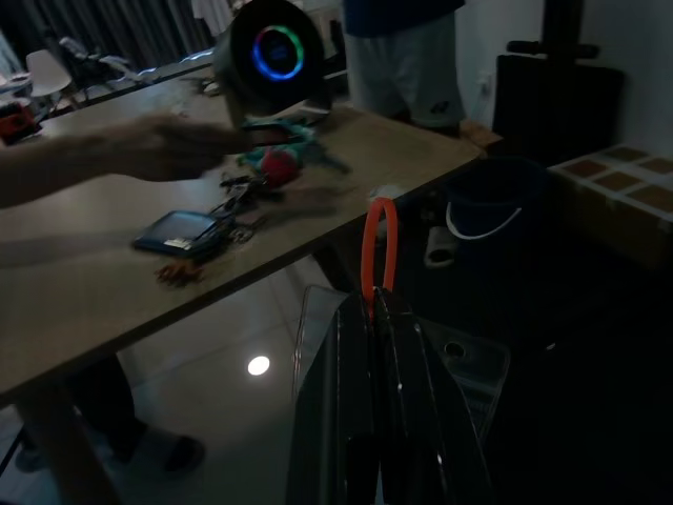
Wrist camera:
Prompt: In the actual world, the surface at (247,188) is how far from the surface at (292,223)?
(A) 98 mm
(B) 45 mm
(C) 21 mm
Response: A

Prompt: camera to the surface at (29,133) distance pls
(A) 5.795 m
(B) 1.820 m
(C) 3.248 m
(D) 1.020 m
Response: D

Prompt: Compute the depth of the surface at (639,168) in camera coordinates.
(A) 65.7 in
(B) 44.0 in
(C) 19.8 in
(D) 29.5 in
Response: B

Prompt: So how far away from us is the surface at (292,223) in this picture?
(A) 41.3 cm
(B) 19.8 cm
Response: A

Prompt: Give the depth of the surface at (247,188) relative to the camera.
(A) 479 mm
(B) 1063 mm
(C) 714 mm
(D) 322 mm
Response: A

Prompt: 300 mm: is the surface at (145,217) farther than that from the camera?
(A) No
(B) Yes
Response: B

